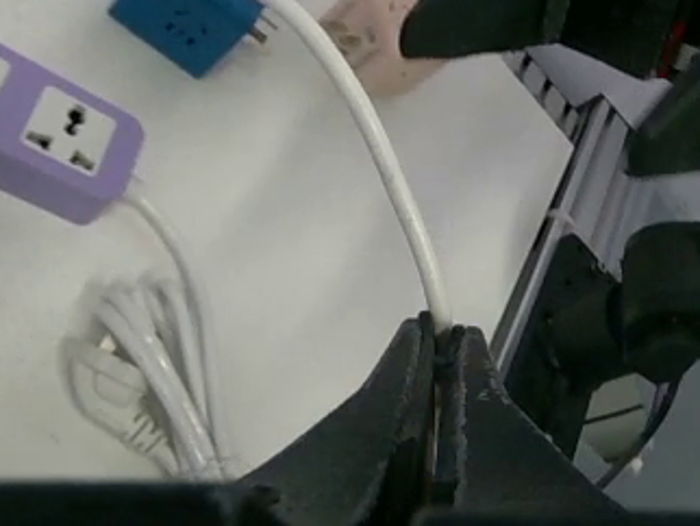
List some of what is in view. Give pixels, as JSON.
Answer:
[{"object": "thin white cable", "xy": [359, 105]}, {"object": "coiled white cord", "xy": [138, 377]}]

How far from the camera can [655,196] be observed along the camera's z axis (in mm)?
778

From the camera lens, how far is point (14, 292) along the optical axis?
1.287 feet

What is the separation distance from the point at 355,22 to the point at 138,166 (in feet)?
0.56

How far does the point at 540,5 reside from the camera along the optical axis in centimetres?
26.4

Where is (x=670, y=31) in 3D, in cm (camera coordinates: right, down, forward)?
(10.0, -7.3, 25.4)

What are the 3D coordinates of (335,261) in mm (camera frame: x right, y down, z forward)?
(-7, -1, 510)

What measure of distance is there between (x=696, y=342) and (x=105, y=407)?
0.33 metres

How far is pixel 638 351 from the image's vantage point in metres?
0.51

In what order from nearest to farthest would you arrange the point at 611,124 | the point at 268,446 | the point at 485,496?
the point at 485,496 → the point at 268,446 → the point at 611,124

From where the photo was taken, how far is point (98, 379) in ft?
1.31

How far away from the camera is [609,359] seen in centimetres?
54.5

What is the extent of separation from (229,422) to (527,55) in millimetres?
476

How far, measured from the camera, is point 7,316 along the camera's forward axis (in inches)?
15.23

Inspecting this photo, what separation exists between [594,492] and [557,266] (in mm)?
566

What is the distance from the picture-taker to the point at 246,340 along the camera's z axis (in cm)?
45.4

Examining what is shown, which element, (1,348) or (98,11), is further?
(98,11)

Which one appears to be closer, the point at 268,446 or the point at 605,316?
the point at 268,446
